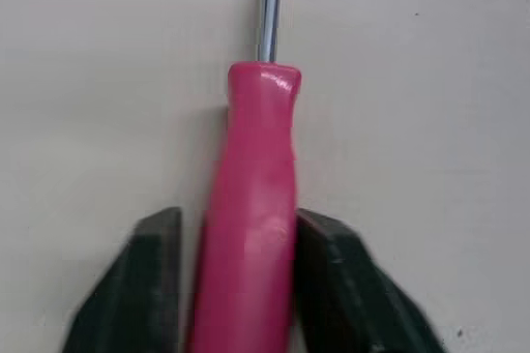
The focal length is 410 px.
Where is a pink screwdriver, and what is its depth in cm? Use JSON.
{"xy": [247, 272], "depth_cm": 8.0}
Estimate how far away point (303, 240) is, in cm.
8.5
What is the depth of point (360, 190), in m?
0.102
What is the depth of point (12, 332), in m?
0.091
